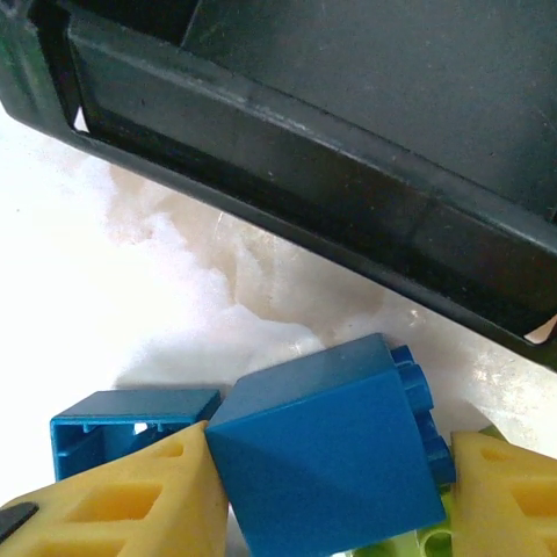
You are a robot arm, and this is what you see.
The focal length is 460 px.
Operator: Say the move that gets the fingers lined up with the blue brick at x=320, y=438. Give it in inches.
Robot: 0.1 inches left, 0.4 inches up
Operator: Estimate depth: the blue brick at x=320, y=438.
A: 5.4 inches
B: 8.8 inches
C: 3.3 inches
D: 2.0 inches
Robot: C
